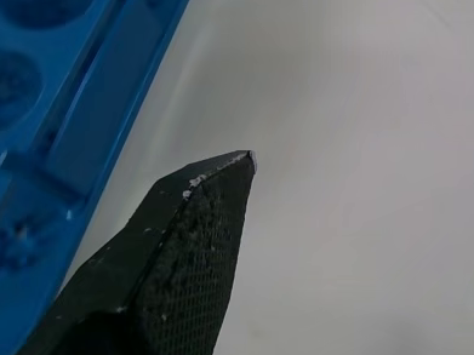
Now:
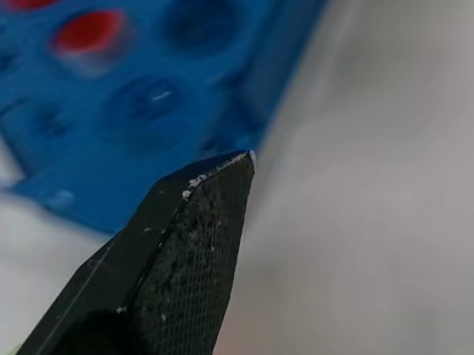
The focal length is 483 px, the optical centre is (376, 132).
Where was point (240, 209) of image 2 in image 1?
on the gripper
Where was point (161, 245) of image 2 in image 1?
on the gripper
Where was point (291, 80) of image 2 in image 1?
[129, 132]
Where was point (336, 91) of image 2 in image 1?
[182, 140]
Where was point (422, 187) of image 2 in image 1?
[280, 238]
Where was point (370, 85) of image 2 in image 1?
[220, 130]
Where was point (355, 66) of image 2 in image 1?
[203, 110]
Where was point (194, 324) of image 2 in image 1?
on the gripper
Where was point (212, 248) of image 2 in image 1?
on the gripper
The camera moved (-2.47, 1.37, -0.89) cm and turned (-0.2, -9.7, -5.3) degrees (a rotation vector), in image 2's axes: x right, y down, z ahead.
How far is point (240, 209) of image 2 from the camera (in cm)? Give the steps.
Same point in image 1: it moves with the camera, so can't triangulate
Depth: about 9.2 cm
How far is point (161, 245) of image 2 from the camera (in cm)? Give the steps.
Same point in image 1: it moves with the camera, so can't triangulate
Depth: about 6.2 cm
